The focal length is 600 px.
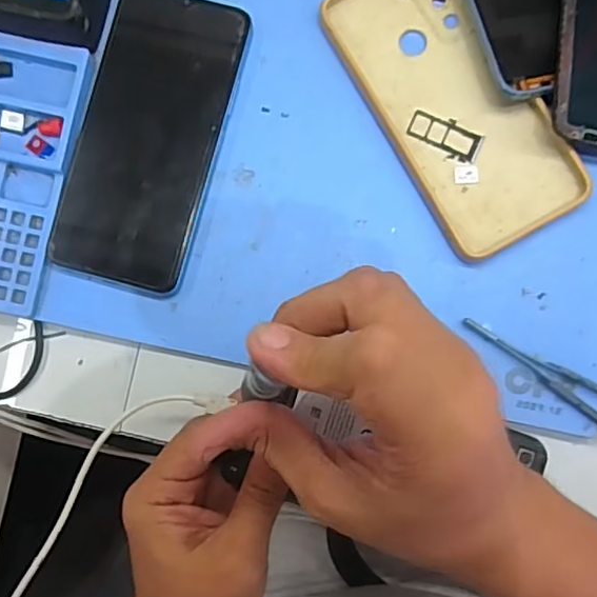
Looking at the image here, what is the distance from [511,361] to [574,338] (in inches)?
1.43

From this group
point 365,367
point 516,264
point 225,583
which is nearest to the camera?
point 365,367

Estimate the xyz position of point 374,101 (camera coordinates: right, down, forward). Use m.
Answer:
(0.042, -0.106, 0.353)

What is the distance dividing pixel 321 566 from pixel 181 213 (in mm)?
296

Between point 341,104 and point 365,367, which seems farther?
point 341,104

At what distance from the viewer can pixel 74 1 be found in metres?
0.340

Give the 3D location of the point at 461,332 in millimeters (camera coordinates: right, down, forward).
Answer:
(88, 20, 323)

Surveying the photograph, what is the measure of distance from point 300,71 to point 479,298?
163 millimetres

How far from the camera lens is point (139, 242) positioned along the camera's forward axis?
0.336 metres

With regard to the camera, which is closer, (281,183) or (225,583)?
(225,583)

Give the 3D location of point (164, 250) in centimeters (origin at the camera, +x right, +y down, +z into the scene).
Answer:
(-7.2, -2.4, 33.4)

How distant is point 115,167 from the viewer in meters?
0.344

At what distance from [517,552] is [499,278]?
15.6cm

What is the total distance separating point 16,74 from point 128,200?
0.328ft

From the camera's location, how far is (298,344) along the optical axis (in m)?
0.192

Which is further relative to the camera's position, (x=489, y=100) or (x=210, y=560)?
(x=489, y=100)

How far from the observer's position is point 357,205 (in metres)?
0.344

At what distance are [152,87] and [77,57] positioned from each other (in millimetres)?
45

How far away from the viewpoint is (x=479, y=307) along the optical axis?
329 millimetres

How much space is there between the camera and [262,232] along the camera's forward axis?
1.130 feet

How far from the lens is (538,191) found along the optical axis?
338 mm

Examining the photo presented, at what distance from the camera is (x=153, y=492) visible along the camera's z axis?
0.275m

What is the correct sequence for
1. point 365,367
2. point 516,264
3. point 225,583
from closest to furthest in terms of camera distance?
point 365,367, point 225,583, point 516,264
